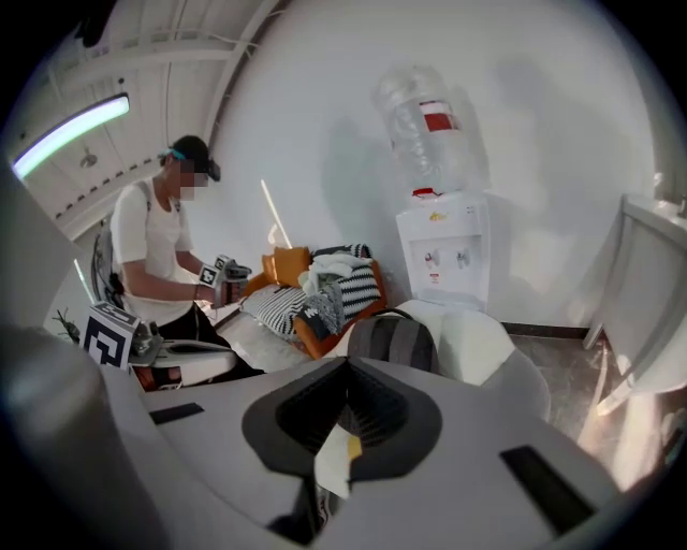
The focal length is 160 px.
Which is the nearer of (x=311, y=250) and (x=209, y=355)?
(x=209, y=355)

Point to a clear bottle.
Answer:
(428, 119)

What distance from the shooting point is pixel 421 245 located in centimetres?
51.4

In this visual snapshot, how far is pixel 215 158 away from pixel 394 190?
2833mm

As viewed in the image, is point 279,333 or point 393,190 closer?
point 393,190

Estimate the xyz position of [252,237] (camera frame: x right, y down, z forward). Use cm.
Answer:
(-133.5, -55.0, 208.7)

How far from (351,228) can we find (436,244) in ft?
2.142

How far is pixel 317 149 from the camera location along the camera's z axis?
2.851 ft

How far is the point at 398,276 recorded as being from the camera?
1.003 meters

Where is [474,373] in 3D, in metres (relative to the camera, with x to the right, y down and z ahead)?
(0.381, 0.287, 0.361)

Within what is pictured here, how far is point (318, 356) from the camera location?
2.422 feet

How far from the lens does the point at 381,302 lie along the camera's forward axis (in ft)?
3.479

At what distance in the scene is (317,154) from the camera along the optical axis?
886 mm

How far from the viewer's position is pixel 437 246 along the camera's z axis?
1.580ft

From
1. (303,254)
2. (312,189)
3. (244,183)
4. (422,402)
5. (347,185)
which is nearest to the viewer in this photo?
(422,402)

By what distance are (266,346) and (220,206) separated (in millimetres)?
2195

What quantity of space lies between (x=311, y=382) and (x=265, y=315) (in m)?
1.324

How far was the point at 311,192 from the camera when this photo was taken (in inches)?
42.57

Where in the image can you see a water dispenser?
(442, 259)
